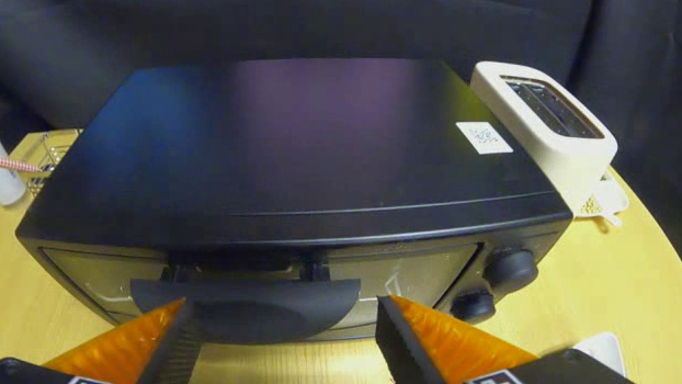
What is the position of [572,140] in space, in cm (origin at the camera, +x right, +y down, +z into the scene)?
(25.0, -5.3, 32.1)

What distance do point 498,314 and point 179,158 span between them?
31.4 cm

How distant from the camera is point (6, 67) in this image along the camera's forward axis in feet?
1.528

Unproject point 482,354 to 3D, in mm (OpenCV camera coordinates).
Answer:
(48, 60, 98)

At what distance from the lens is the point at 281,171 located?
0.184 m

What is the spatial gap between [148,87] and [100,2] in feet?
1.561

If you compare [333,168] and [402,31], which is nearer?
[333,168]

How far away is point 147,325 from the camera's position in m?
0.113

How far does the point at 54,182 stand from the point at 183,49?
1.808 ft

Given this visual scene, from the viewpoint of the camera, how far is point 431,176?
0.618ft

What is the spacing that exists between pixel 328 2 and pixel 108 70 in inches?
18.61

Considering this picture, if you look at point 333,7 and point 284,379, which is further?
point 333,7

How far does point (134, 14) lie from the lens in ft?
1.686

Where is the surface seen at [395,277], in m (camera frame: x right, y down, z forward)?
(0.029, 0.051, 0.182)

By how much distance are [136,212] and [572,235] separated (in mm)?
454

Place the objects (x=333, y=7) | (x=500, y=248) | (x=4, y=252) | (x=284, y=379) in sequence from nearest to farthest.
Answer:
(x=500, y=248), (x=284, y=379), (x=4, y=252), (x=333, y=7)

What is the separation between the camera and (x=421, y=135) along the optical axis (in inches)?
8.54

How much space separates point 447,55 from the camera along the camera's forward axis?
0.725 meters

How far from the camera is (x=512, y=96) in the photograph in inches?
13.76

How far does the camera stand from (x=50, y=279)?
284mm

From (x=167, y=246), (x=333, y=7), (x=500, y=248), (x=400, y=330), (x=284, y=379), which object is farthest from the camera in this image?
(x=333, y=7)

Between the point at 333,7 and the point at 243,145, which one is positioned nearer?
the point at 243,145

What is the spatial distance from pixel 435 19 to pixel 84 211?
74.2 centimetres
